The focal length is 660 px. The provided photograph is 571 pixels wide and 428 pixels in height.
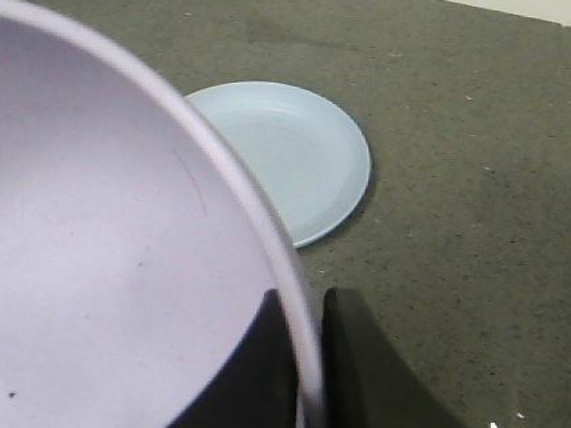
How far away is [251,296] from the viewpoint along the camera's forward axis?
0.14 metres

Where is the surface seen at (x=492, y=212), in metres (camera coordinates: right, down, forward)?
(0.193, -0.001, 0.609)

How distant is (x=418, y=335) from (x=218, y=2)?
1.702 ft

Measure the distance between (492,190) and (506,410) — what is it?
22.0cm

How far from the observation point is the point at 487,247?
22.96 inches

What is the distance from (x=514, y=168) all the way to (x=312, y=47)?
0.916 feet

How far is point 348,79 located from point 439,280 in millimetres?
281

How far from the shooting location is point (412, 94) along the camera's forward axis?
28.38 inches

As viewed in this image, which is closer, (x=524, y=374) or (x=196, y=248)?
(x=196, y=248)

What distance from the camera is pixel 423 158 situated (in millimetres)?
656

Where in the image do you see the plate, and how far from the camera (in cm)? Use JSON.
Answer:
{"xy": [295, 154], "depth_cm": 64.7}

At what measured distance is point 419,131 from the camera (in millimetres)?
680

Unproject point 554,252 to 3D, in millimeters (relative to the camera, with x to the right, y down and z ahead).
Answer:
(237, 34, 579)

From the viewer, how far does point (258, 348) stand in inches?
3.74

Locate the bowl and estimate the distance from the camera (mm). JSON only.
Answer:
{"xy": [63, 274], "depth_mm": 166}

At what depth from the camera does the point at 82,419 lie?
16.2 centimetres

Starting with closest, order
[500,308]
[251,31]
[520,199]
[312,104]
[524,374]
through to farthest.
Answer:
1. [524,374]
2. [500,308]
3. [520,199]
4. [312,104]
5. [251,31]

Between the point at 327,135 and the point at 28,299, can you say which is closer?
the point at 28,299

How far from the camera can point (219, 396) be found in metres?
0.08
